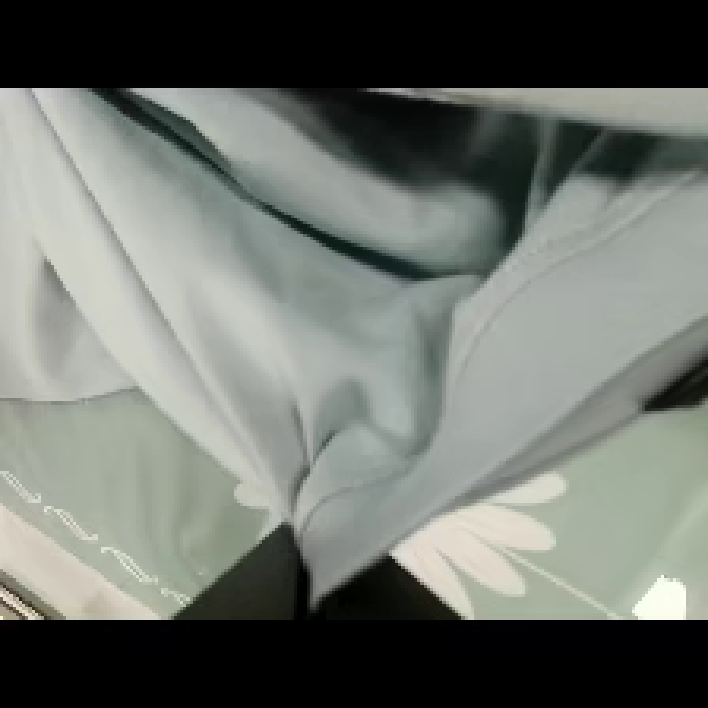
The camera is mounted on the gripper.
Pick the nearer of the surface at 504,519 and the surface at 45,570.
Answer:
the surface at 504,519
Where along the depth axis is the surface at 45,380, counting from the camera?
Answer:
12 inches
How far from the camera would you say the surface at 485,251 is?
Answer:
7 inches
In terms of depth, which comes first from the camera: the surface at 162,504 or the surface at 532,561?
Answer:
the surface at 532,561
